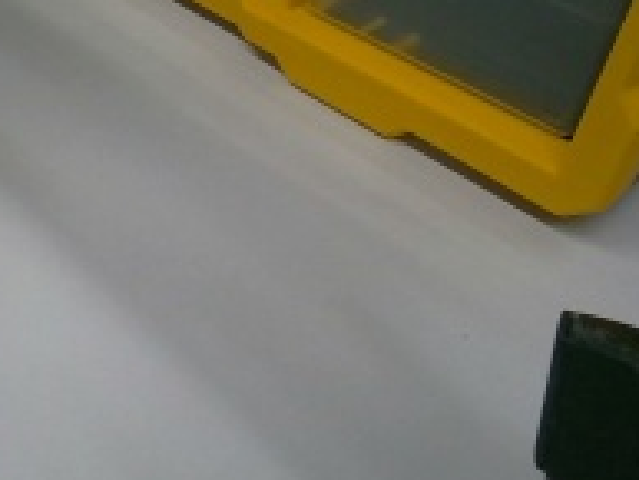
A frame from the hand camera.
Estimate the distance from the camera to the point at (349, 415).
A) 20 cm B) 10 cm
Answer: A)
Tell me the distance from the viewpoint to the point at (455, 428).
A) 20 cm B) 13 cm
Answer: A)
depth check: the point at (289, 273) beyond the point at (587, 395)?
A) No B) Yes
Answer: B)
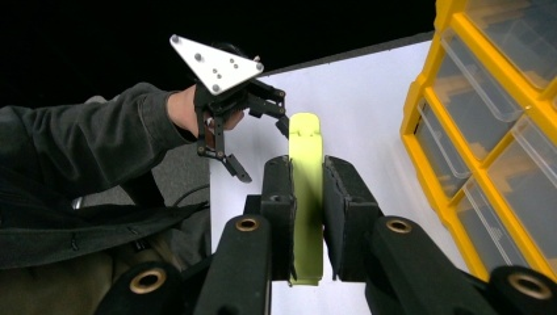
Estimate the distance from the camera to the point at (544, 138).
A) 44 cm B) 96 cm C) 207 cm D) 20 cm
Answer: D)
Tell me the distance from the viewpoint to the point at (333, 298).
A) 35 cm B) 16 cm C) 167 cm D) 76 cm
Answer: A)
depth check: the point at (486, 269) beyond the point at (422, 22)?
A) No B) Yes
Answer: A)
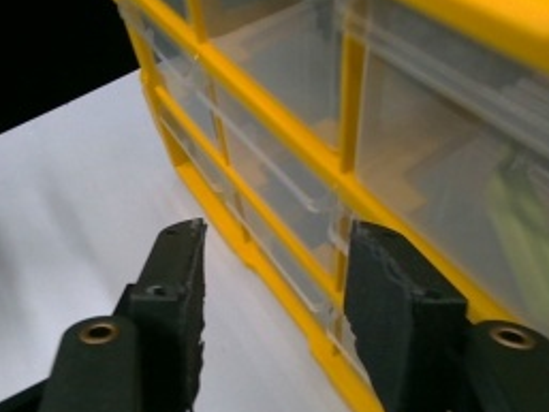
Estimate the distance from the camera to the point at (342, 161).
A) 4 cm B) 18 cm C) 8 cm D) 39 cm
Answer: B)
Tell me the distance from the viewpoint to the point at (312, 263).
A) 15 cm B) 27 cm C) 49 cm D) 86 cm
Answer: B)
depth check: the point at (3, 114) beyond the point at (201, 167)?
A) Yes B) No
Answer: A)
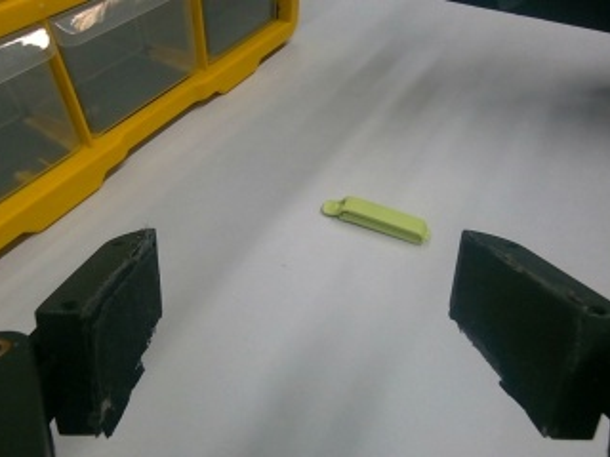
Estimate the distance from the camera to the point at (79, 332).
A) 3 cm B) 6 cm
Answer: B)
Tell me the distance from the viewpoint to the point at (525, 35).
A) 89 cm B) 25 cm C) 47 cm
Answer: C)
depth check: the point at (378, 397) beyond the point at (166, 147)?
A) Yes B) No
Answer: B)
